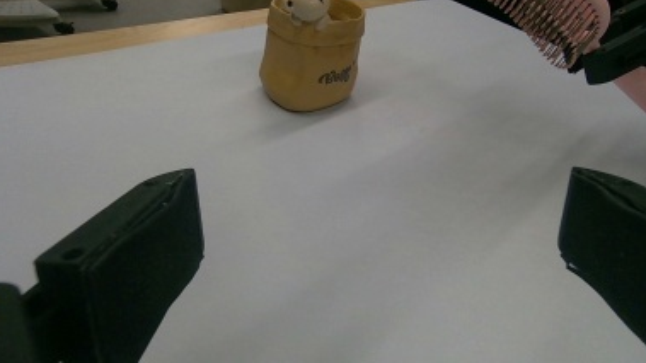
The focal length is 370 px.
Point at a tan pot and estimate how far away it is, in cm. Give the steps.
Pixel: (309, 65)
Edges: (267, 45), (356, 59)
Size in pixels = √((356 - 267)² + (59 - 45)²) = 90 px
Actual size ≈ 7.3 cm
Distance = focal length × actual size / size in pixels = 370 × 7.3 / 90 = 30.0 cm
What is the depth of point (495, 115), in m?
0.360
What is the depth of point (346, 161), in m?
0.277
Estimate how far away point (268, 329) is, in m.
0.174
